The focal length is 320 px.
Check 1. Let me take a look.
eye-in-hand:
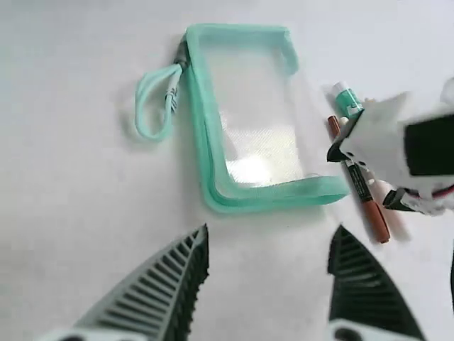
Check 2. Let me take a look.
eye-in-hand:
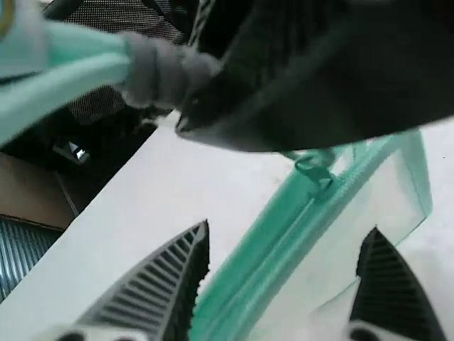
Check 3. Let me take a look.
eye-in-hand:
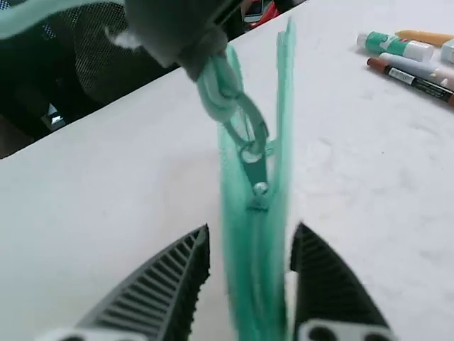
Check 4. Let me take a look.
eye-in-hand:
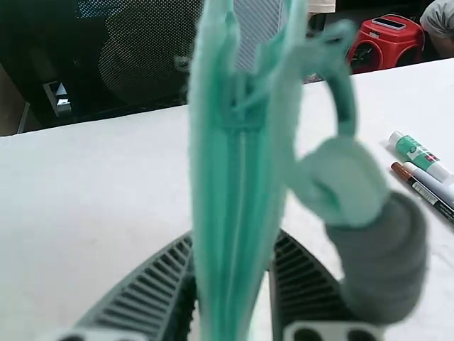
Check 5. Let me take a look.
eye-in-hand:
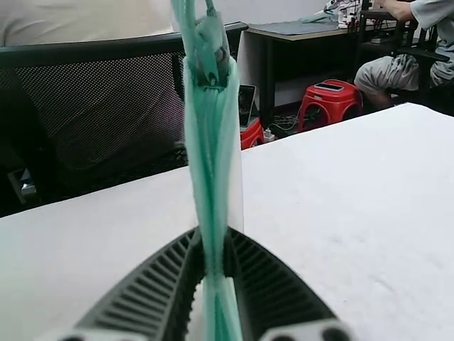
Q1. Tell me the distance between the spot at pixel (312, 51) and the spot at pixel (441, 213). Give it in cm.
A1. 220.8 cm

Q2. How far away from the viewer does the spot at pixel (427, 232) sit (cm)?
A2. 35.4 cm

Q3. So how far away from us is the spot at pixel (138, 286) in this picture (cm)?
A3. 9.9 cm

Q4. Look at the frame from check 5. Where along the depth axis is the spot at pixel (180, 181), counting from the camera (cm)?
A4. 46.1 cm

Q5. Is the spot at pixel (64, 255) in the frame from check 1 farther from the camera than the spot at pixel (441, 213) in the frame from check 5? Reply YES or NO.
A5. NO

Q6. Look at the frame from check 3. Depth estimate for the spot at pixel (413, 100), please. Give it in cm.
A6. 27.4 cm

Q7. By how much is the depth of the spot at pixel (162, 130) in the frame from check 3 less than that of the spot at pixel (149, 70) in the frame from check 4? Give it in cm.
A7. 25.0 cm

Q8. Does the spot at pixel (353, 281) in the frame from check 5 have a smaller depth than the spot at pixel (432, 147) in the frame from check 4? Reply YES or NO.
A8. YES

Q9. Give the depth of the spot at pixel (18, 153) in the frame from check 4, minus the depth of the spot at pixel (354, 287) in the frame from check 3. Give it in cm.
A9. 29.9 cm

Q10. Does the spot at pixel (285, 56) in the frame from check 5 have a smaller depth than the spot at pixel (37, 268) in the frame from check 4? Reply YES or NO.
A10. NO

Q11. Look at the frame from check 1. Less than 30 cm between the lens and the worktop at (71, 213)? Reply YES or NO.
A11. YES

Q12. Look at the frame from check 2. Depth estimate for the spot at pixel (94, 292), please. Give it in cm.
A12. 48.3 cm

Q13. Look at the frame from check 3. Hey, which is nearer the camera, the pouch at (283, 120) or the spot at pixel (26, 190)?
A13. the pouch at (283, 120)

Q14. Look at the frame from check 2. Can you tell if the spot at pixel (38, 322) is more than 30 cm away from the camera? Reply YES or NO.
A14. YES

